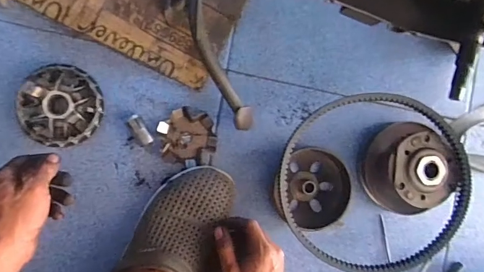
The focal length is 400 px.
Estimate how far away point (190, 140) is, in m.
0.56
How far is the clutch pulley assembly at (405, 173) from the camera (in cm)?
57.2
